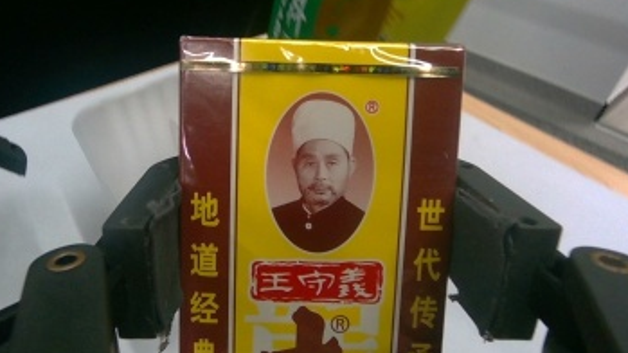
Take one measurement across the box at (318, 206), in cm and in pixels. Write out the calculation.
Actual span ~ 5.5 cm
Edges: (182, 206), (452, 206)
Apparent span = 452 - 182 = 270 px
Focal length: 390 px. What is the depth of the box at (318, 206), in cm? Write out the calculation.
Depth = focal length * actual span / apparent span = 390 * 5.5 / 270 = 7.9 cm
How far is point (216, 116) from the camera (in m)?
0.08
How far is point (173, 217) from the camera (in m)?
0.08
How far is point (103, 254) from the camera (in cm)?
6.7
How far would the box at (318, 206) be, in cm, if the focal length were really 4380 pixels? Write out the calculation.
Depth = focal length * actual span / apparent span = 4380 * 5.5 / 270 = 89.2 cm
